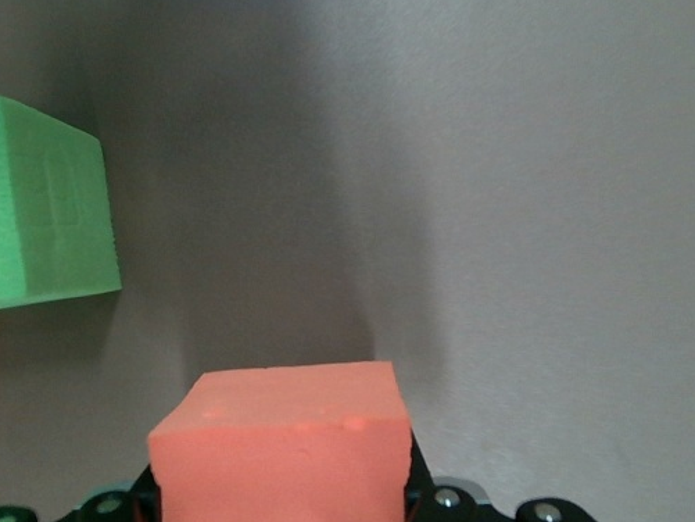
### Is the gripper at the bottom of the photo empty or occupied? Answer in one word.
Occupied

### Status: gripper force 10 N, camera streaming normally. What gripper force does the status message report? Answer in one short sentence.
The reported gripper force is 10 N.

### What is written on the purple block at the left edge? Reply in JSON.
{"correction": "The block at the left edge is green, not purple", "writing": "no readable writing is visible on it"}

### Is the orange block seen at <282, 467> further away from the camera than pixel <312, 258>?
no

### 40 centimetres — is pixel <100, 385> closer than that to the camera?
yes

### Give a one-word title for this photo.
Blocks

